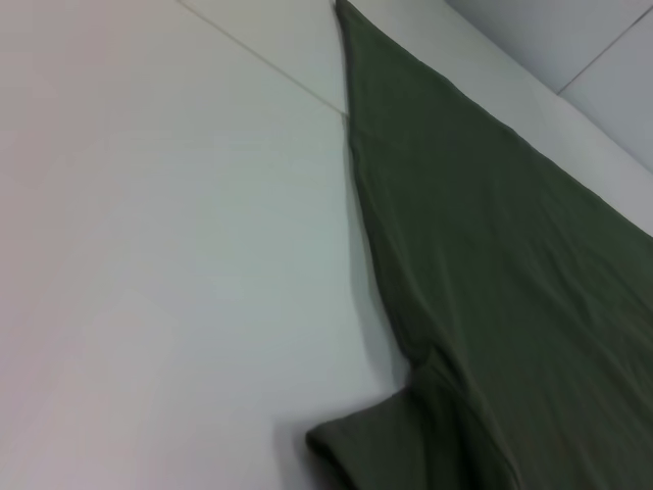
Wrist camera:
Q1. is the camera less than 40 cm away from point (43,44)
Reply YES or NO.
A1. YES

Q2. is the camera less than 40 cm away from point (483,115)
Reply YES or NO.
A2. NO

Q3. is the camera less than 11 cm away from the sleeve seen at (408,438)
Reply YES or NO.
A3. NO

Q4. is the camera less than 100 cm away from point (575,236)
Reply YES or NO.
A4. YES

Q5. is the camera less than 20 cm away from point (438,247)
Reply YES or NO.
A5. NO

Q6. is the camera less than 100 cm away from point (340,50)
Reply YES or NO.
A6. YES

